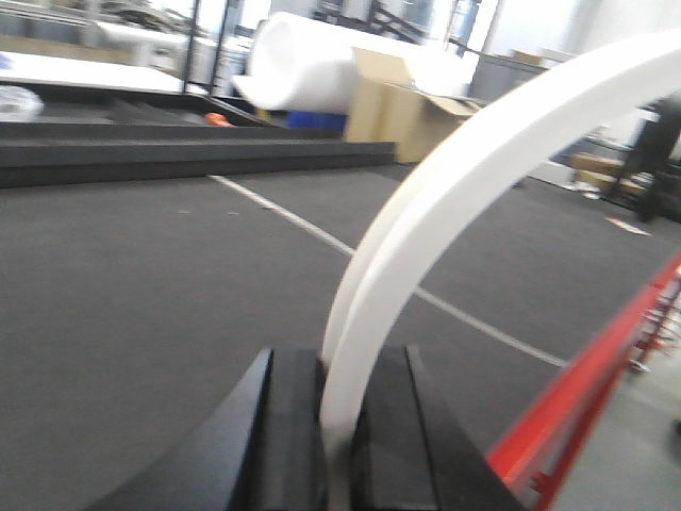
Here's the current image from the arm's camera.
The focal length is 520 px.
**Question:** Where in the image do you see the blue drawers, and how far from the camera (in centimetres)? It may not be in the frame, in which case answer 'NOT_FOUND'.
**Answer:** NOT_FOUND

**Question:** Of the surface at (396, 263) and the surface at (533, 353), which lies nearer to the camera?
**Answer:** The surface at (396, 263).

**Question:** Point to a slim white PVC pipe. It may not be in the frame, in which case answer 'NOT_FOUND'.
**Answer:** (479, 160)

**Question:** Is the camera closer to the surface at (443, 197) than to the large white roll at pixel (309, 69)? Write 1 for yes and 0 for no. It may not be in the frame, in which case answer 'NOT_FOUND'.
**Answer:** 1.

